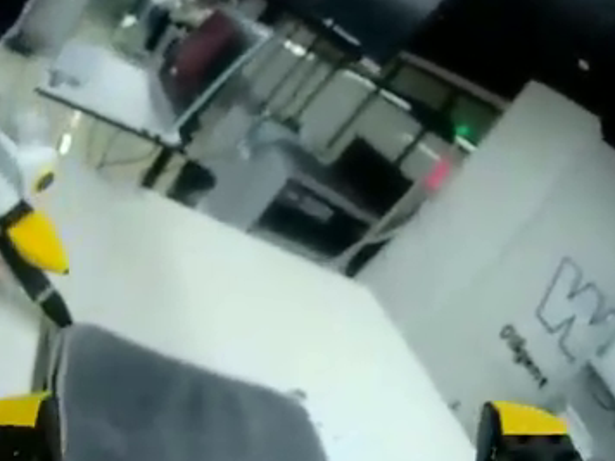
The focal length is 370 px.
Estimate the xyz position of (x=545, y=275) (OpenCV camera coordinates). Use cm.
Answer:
(172.9, 30.3, 222.9)

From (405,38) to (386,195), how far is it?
2926 mm

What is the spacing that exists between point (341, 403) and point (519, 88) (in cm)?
346.7

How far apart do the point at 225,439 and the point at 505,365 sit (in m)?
2.50

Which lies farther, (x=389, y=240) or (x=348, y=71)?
(x=348, y=71)

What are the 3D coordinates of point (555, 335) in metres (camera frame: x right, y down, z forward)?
(1.737, 0.692, 2.028)

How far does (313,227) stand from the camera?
2747 millimetres

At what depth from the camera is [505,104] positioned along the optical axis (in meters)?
3.11

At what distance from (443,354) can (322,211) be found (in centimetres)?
143.0

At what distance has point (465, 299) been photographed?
2.58 metres

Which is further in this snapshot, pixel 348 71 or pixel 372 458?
pixel 348 71

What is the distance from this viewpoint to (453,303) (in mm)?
2639

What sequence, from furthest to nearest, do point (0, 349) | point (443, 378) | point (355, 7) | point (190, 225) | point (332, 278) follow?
point (443, 378) → point (332, 278) → point (190, 225) → point (355, 7) → point (0, 349)

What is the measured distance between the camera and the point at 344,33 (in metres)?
0.53

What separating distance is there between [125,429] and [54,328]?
125 millimetres

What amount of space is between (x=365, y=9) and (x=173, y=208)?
0.52 metres

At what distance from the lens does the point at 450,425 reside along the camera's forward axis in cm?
82.9

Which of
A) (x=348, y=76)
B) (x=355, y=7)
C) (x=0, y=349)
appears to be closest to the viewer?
(x=0, y=349)

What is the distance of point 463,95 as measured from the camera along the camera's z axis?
3531 millimetres

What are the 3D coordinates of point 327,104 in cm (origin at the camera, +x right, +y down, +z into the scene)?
(30.1, -170.1, 476.2)

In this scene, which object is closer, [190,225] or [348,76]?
[190,225]

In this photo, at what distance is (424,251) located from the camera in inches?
116.43

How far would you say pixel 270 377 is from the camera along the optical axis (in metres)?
0.51
